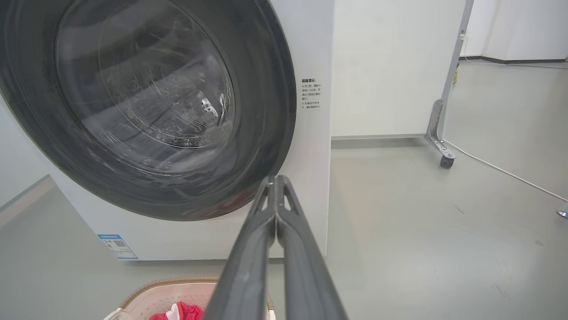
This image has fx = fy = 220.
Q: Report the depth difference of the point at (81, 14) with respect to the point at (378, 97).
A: -67.9 cm.
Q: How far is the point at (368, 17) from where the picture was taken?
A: 81.9 cm.
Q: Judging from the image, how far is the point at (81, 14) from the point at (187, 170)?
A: 28.4 cm.
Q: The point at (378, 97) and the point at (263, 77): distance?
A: 83.8 cm.
